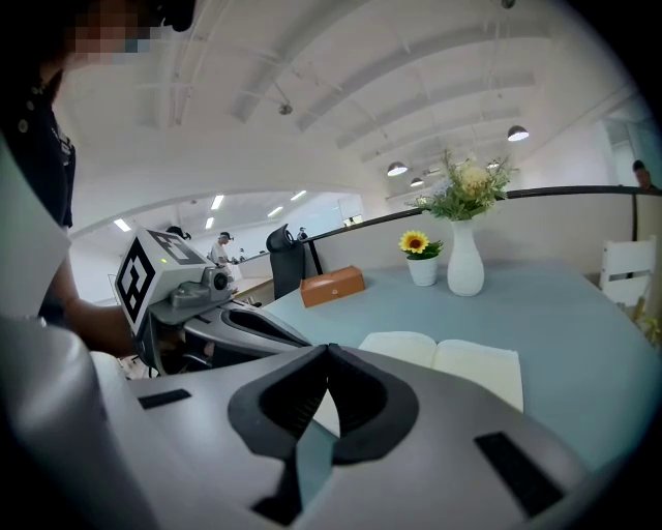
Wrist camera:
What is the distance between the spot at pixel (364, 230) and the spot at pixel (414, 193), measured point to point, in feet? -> Measured in 3D, the distance from the spot at pixel (364, 230) to the spot at pixel (414, 193) is 19.4 ft.
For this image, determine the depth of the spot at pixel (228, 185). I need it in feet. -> The estimated depth of the spot at pixel (228, 185) from the camera is 6.7 ft.
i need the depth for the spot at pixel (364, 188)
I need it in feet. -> The camera depth at the spot at pixel (364, 188) is 15.6 ft.
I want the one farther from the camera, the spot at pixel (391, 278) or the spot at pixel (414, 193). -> Between the spot at pixel (391, 278) and the spot at pixel (414, 193), the one lying at greater depth is the spot at pixel (414, 193).
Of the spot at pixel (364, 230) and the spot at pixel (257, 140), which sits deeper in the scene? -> Of the spot at pixel (364, 230) and the spot at pixel (257, 140), the one sitting further away is the spot at pixel (257, 140).
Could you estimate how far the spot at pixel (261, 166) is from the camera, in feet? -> From the viewpoint of this photo, the spot at pixel (261, 166) is 8.0 ft away.
